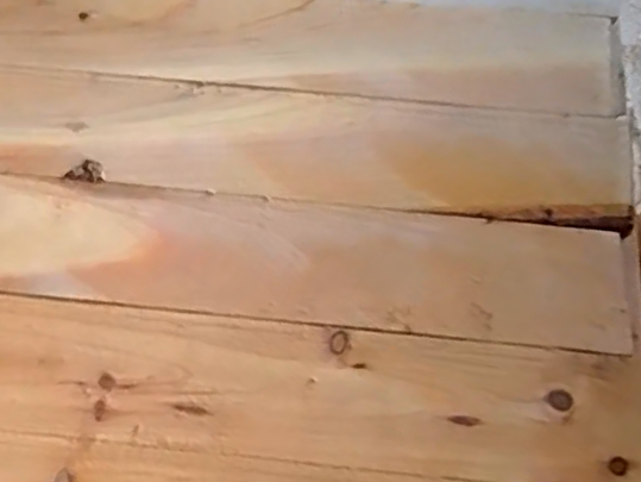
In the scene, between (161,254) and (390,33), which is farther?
(390,33)

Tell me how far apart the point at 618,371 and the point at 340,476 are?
0.157 meters

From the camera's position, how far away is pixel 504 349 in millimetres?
420

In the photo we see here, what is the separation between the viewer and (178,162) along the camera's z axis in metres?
0.448

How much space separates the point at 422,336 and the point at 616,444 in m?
0.109

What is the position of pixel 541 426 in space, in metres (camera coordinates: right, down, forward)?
(0.113, 0.095, 0.408)

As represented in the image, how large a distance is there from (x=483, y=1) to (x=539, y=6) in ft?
0.115

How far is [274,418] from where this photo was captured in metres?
0.401

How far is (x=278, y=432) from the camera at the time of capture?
399mm

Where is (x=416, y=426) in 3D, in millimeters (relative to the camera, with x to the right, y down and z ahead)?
(49, 95, 403)

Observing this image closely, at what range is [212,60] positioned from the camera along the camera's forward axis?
0.470 metres

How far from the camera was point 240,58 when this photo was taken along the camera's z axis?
472mm

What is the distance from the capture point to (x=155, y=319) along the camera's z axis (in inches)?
16.24

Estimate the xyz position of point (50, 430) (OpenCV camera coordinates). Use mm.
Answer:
(-140, 98, 391)

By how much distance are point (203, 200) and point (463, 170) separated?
153mm

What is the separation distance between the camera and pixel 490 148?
0.459 meters

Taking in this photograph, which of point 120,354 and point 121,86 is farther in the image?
point 121,86

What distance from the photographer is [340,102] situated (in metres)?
0.464

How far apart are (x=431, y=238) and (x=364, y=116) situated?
0.284ft

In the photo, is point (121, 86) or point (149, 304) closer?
point (149, 304)

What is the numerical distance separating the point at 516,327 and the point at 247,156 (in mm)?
180
